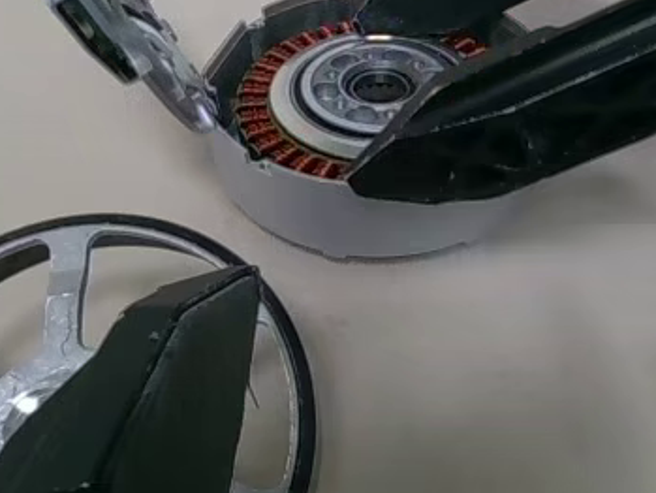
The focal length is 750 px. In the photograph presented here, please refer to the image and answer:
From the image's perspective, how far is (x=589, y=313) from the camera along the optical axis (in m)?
0.167

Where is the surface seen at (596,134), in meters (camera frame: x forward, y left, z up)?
(0.132, -0.050, 0.021)

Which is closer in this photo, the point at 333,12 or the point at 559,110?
the point at 559,110

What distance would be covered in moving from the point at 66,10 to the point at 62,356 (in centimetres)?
5.7

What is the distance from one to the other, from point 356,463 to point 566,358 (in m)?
0.051

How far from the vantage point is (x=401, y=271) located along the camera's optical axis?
7.02 inches

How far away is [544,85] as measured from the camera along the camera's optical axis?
126mm

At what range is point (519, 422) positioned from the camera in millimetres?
152

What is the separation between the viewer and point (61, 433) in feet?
0.224

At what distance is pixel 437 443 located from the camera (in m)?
0.150

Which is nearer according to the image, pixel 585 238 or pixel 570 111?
pixel 570 111

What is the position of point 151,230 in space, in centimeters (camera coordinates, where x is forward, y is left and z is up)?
(14.6, 3.3, 0.3)

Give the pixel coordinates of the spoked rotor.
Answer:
(32, 401)

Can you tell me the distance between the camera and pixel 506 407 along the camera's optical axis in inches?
6.06

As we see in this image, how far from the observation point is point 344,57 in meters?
0.192

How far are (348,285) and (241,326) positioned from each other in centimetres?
7.8

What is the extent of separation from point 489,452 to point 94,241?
0.283 feet

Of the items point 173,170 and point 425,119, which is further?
point 173,170
